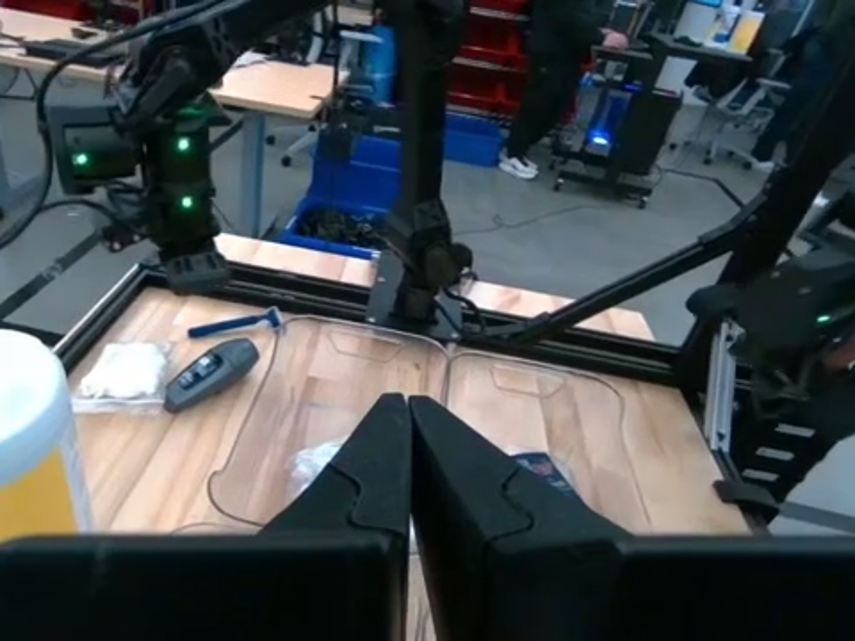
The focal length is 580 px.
- Imagine wiping the image blank with a sideways stroke beginning at the right border. Does the white packet at (123, 381) vanish ahead of the centre point?
= no
- For the quickest grab of the white packet at (123, 381), should the gripper parked at the left or right edge of the picture be used?
= left
